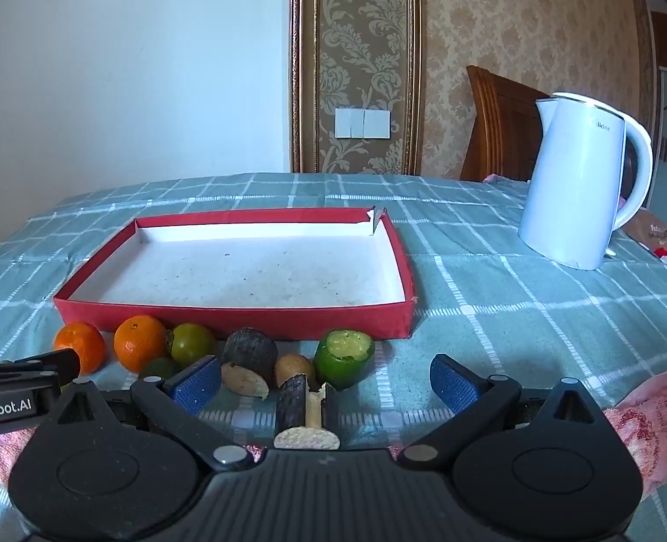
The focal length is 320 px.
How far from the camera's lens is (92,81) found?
0.633 metres

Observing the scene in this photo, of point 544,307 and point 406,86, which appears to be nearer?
point 544,307

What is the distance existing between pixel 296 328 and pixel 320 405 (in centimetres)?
8.0

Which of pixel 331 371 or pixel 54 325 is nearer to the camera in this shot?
pixel 331 371

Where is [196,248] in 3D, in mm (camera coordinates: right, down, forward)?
(-162, -28, 360)

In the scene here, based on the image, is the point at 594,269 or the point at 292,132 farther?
the point at 292,132

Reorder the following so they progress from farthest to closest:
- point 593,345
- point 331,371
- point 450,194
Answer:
1. point 450,194
2. point 593,345
3. point 331,371

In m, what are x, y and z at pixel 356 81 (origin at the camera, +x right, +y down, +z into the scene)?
(0.068, -0.542, 0.816)

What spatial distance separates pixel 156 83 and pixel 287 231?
0.744m

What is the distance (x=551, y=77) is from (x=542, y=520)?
1.681m

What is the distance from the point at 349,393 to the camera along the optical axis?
0.197 metres

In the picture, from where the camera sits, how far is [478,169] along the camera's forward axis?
3.329 ft

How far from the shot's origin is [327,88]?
2.631ft

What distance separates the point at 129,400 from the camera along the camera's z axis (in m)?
0.074

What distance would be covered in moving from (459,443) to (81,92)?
3.687 feet

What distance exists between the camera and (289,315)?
21.7 cm

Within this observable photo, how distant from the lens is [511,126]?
3.192 ft

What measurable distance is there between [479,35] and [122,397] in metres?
1.356

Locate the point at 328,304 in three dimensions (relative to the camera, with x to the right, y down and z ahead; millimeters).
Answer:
(-4, 29, 277)

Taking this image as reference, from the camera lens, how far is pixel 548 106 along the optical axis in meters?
0.326

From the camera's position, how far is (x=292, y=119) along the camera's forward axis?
0.813 meters

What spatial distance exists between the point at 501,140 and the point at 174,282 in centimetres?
110.3

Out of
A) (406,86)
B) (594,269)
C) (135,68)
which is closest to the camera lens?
(594,269)
